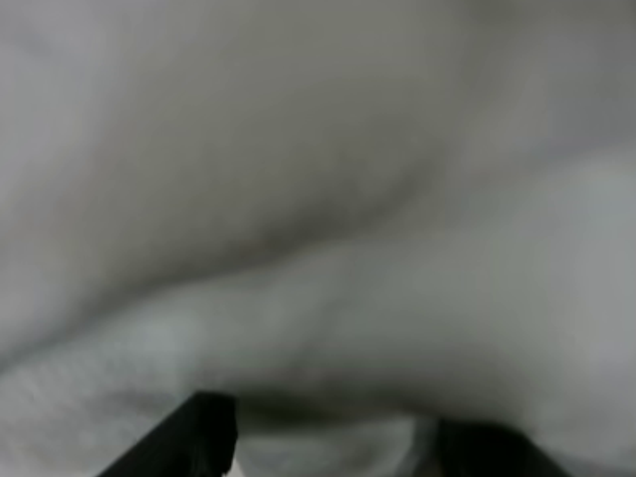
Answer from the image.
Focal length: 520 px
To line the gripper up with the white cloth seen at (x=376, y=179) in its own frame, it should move 0.3 inches to the right and 1.6 inches up.
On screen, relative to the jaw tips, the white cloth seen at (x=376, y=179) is higher.
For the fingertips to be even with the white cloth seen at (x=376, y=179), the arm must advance 0.4 inches.
